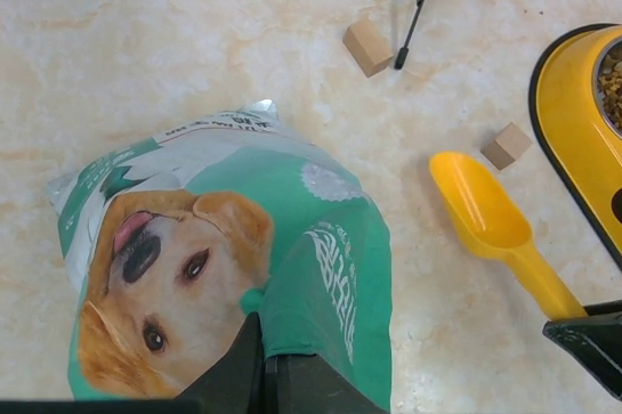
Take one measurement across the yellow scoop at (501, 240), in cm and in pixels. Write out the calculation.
True span ≈ 18.1 cm
Edge pixels: (437, 155), (559, 318)
Span in pixels = √((559 − 437)² + (318 − 155)²) = 204 px
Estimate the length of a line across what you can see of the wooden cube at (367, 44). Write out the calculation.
True span ≈ 5.5 cm
Edge pixels: (353, 24), (383, 68)
Span in pixels = √((383 − 353)² + (68 − 24)²) = 53 px
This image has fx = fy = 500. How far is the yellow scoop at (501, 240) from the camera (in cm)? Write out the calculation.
Distance = focal length × true span ÷ span in pixels = 500 × 18.1 ÷ 204 = 44.4 cm
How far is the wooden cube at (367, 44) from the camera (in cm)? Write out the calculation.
Distance = focal length × true span ÷ span in pixels = 500 × 5.5 ÷ 53 = 51.9 cm
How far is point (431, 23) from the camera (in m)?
0.541
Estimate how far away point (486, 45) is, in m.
0.543
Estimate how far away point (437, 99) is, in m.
0.525
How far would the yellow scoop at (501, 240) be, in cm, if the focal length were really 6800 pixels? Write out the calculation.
Distance = focal length × true span ÷ span in pixels = 6800 × 18.1 ÷ 204 = 603.3 cm
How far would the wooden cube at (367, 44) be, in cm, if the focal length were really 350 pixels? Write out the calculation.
Distance = focal length × true span ÷ span in pixels = 350 × 5.5 ÷ 53 = 36.3 cm
